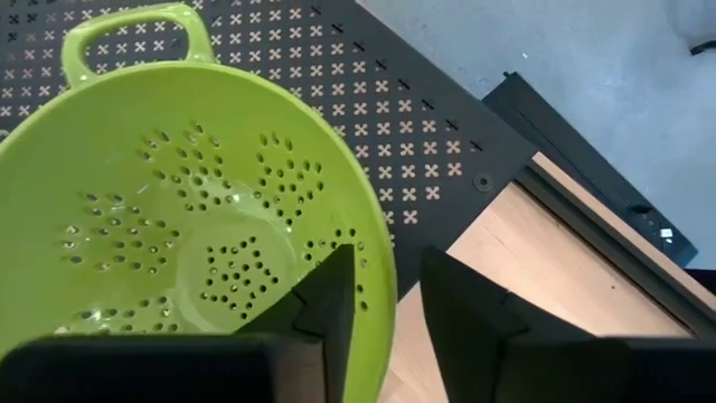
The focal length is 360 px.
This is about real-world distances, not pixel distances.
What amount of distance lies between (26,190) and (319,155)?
0.104 m

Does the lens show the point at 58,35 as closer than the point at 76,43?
No

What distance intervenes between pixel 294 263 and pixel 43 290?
3.87 inches

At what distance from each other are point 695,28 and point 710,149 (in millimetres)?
387

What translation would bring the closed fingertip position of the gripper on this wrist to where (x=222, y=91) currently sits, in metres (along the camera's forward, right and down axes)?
(0.018, -0.058, -0.057)

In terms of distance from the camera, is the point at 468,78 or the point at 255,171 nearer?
the point at 255,171

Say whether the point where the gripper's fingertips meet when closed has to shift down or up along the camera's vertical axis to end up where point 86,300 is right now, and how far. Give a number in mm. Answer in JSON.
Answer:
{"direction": "down", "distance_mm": 24}

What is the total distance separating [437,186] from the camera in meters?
0.179

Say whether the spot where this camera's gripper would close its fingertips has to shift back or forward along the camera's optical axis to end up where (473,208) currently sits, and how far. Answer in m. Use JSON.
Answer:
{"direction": "forward", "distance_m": 0.066}

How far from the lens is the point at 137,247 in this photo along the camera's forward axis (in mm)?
167

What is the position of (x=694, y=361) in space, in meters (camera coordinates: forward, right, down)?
(0.034, 0.032, 0.015)

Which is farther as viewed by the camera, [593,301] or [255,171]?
[593,301]

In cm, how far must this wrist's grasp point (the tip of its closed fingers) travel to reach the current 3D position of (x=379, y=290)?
1.1

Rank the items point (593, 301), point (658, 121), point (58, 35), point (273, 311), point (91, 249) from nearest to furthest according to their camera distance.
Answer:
1. point (273, 311)
2. point (91, 249)
3. point (58, 35)
4. point (593, 301)
5. point (658, 121)

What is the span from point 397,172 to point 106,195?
130mm

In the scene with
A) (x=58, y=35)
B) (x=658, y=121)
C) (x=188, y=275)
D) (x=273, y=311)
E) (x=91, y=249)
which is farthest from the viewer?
(x=658, y=121)

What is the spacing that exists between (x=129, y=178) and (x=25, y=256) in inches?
1.76

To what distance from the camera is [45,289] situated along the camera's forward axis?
0.139 m

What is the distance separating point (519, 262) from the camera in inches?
12.44

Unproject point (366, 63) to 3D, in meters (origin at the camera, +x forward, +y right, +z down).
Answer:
(0.190, 0.006, -0.072)

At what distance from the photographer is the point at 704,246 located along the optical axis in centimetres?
107.5

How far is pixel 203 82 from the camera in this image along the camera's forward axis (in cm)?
12.5

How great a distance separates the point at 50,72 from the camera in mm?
208

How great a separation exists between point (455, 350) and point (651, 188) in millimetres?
1354

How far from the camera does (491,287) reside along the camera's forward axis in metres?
0.077

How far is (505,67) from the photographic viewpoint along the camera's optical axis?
1.182 metres

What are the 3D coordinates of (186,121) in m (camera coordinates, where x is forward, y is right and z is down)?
(0.143, -0.067, -0.031)
